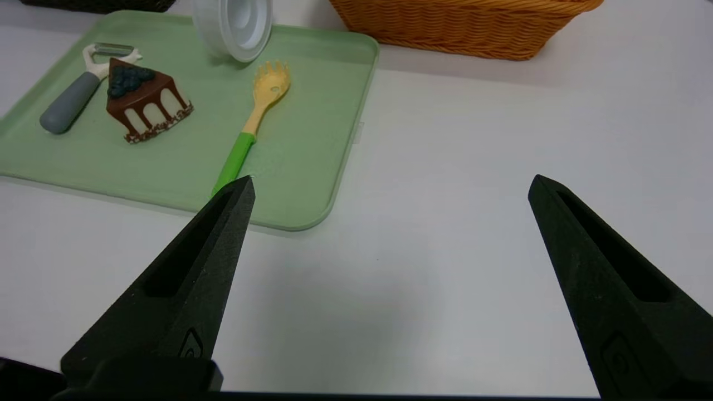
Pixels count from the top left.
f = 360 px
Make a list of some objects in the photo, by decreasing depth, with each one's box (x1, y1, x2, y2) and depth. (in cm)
1. white bowl: [192, 0, 272, 62]; 40.8 cm
2. green spaghetti spoon: [212, 61, 291, 195]; 39.4 cm
3. brown wicker basket: [330, 0, 603, 60]; 36.9 cm
4. green tray: [0, 11, 378, 231]; 35.1 cm
5. chocolate cake slice: [106, 58, 193, 144]; 35.1 cm

